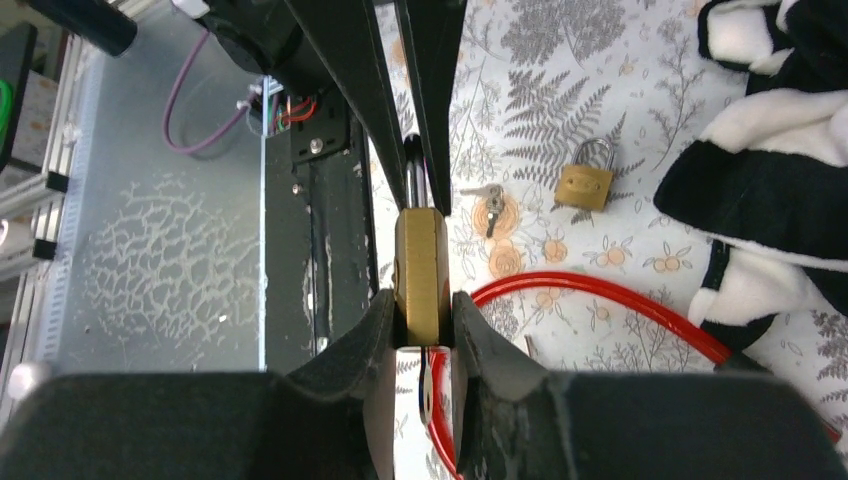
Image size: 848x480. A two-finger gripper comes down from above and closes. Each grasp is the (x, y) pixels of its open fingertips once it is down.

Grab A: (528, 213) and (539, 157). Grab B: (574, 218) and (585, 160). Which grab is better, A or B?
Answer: B

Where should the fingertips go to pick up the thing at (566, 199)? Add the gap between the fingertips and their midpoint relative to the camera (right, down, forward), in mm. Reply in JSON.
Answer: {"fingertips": [[550, 173], [626, 186]], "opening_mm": 58, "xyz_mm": [123, -50, 334]}

